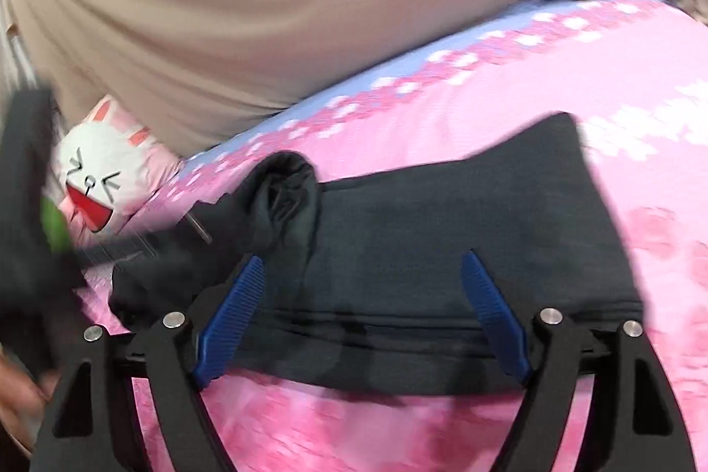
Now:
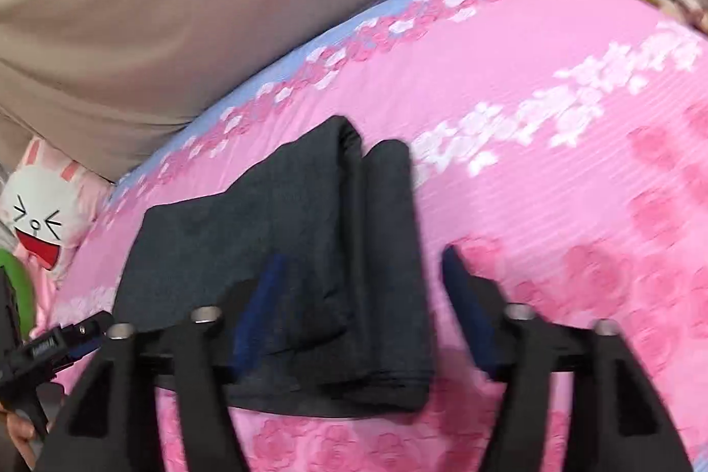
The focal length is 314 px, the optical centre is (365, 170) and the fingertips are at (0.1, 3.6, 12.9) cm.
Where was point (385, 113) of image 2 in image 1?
[522, 113]
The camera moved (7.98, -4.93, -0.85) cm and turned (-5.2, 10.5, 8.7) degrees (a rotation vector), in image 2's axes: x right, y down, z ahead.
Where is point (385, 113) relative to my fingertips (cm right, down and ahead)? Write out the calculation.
Match in image 1: (522, 113)
Lens distortion: too large to triangulate
Depth by eye ≈ 28.0 cm
Right of the camera = (x - centre x) * depth / focal length = (385 - 365) * 28.0 / 314 = 1.8 cm
Down from the camera = (y - centre y) * depth / focal length = (113 - 170) * 28.0 / 314 = -5.1 cm
Offset = (right, down, depth) - fingertips = (1.8, -5.1, 28.0) - (0.1, 3.6, 12.9) = (1.7, -8.7, 15.1) cm
Between the fingers? no
